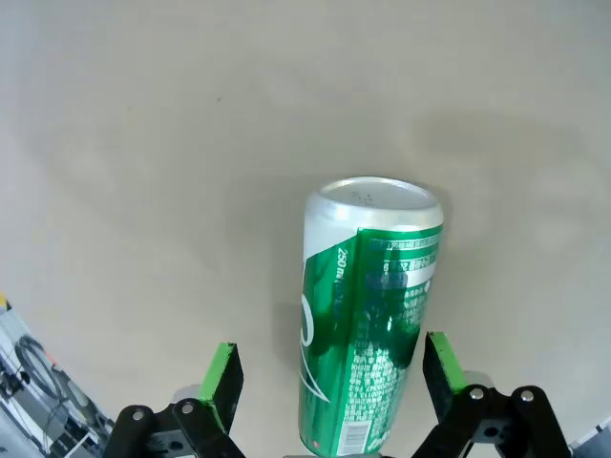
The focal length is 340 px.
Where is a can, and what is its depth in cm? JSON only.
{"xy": [372, 234], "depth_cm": 10.7}
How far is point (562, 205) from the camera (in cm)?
13.5
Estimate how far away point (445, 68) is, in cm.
13.1
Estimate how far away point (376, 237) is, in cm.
10.7
